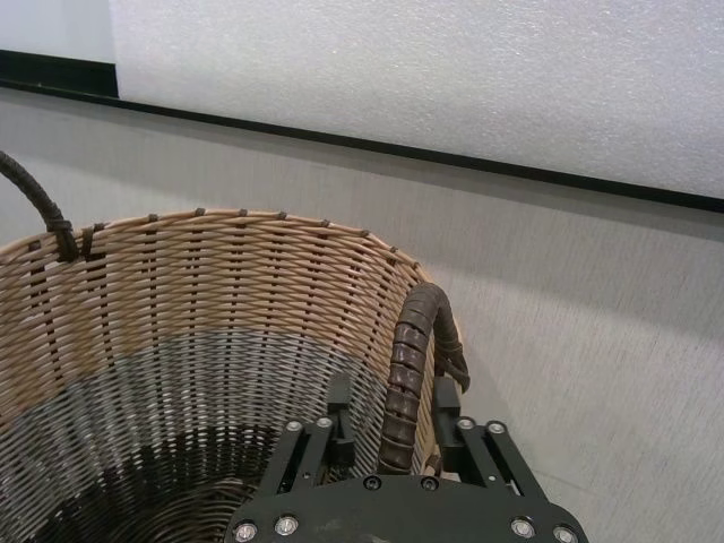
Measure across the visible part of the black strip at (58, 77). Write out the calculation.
Real size ≈ 4.5 cm
Opposite edges: (57, 88), (60, 58)
Size in the image = √((60 - 57)² + (88 - 58)²) = 30 px
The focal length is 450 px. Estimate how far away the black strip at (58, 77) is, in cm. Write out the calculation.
Depth = focal length × real size / size in the image = 450 × 4.5 / 30 = 67.5 cm
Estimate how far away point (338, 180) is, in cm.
54.0
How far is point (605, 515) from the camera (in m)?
0.536
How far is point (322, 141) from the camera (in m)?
0.504
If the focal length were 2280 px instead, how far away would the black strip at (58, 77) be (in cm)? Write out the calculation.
Depth = focal length × real size / size in the image = 2280 × 4.5 / 30 = 342.0 cm
